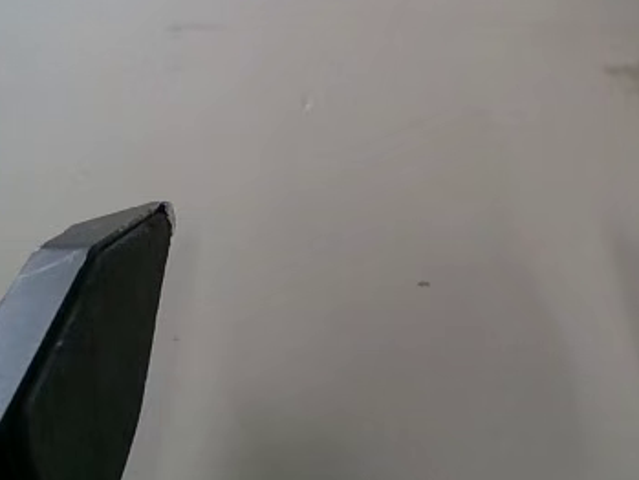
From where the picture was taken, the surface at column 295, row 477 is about 4.0 inches away.
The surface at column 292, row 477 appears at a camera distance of 4.0 inches.
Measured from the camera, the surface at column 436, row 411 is 4.3 inches away.
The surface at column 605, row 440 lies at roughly 4.1 inches from the camera.
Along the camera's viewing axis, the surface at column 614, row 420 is 4.2 inches out.
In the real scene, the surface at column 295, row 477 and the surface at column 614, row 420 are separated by 1.9 inches, point to point.
